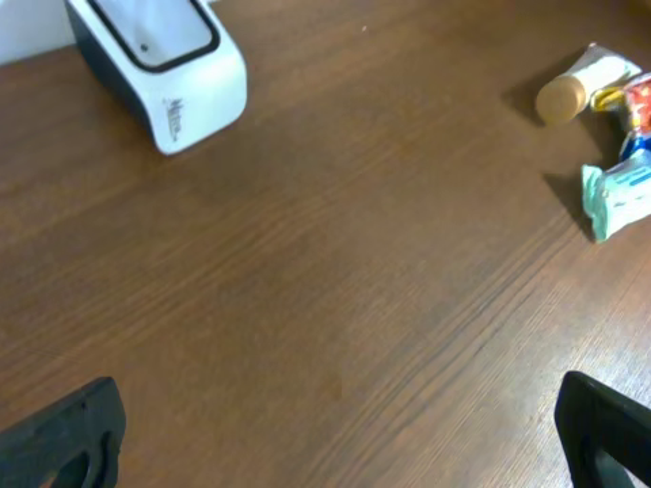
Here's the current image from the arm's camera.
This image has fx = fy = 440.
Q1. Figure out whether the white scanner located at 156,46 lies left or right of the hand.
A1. Left

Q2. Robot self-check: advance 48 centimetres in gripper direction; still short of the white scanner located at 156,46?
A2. No

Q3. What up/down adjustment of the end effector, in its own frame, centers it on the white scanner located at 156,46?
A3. Up by 6.2 centimetres

